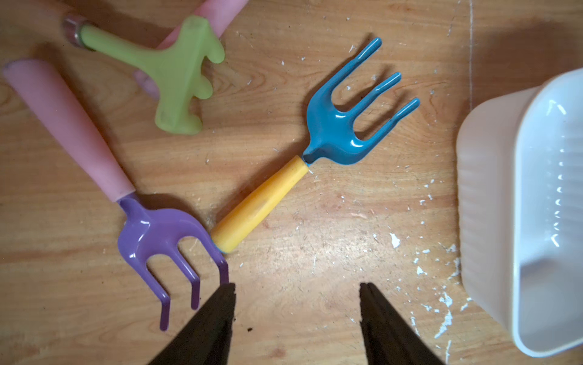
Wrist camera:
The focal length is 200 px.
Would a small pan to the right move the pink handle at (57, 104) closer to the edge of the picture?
Yes.

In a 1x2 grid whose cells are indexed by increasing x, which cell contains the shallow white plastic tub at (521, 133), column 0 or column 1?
Column 1.

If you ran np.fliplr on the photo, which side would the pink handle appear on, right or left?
Right.

